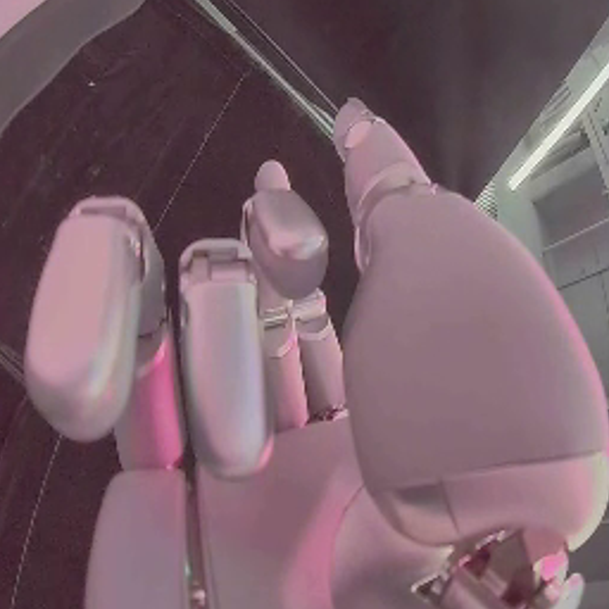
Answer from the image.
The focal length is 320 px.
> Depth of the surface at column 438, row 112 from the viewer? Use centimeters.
Estimated at 90.8 cm.
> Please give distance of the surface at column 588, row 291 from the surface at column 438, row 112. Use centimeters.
Close to 228.9 cm.
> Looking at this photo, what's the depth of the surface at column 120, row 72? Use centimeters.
58.8 cm from the camera.
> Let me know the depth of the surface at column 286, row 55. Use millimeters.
Its depth is about 858 mm.
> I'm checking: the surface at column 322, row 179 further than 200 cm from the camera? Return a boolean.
False
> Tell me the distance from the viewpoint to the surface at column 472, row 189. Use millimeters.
The camera is 1091 mm from the surface at column 472, row 189.
